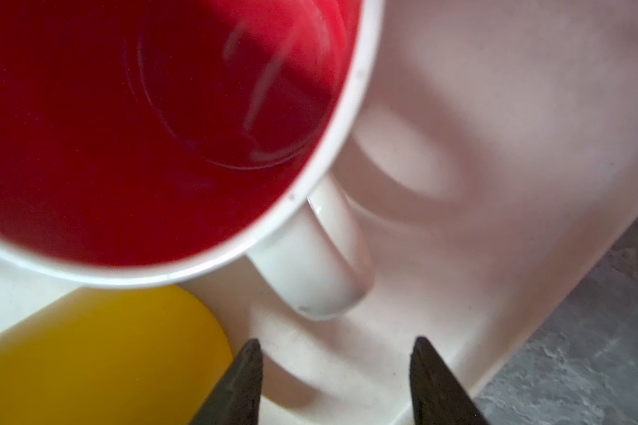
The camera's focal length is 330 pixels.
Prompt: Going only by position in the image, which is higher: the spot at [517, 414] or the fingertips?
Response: The fingertips

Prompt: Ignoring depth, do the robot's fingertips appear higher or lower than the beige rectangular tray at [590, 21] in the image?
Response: Lower

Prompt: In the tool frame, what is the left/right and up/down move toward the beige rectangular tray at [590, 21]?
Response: Right: 9.1 cm, then up: 8.3 cm

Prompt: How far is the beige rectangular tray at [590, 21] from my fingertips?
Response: Around 13.9 cm

